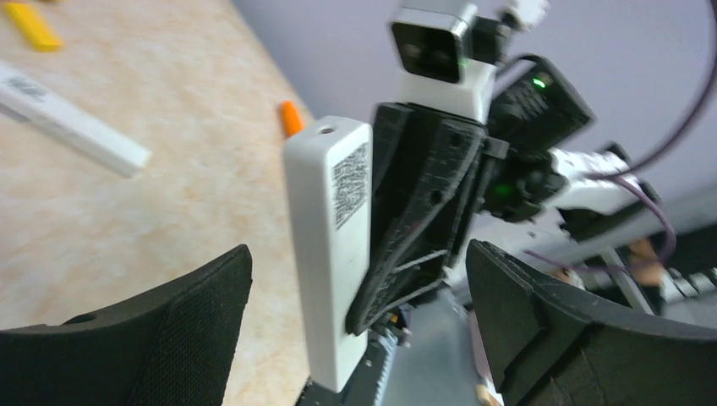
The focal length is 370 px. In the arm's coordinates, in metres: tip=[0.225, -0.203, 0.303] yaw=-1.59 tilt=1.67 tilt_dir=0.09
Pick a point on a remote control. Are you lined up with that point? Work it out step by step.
Remote control: at (325, 255)
Going straight down, the gripper lands at: (337, 266)
Offset right in the image: about -0.011 m
Offset up in the image: about -0.003 m
Image right, in the arm's axes = (cos(yaw), sin(yaw)) = (cos(-1.59), sin(-1.59)) = (-0.019, -1.000)
Image up, in the arm's axes = (-sin(yaw), cos(yaw)) = (1.000, -0.019)
Move = offset right * image right + offset up * image up = -0.011 * (-0.019, -1.000) + (-0.003) * (1.000, -0.019) = (-0.003, 0.011) m
New position = tip + move = (0.225, -0.203) + (-0.003, 0.011) = (0.222, -0.192) m
Length of the move = sqrt((-0.003)^2 + 0.011^2) = 0.011 m
Lined up (within 0.02 m)? 0.011 < 0.02, so yes
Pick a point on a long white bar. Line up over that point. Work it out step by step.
Long white bar: at (72, 127)
Going straight down, the gripper lands at: (337, 266)
Offset right in the image: about -0.143 m
Offset up in the image: about 0.211 m
Image right, in the arm's axes = (cos(yaw), sin(yaw)) = (cos(-1.59), sin(-1.59)) = (-0.019, -1.000)
Image up, in the arm's axes = (-sin(yaw), cos(yaw)) = (1.000, -0.019)
Move = offset right * image right + offset up * image up = -0.143 * (-0.019, -1.000) + 0.211 * (1.000, -0.019) = (0.214, 0.139) m
New position = tip + move = (0.225, -0.203) + (0.214, 0.139) = (0.439, -0.064) m
Length of the move = sqrt(0.214^2 + 0.139^2) = 0.255 m
Lined up already (within 0.02 m)? 0.255 >= 0.02, so no
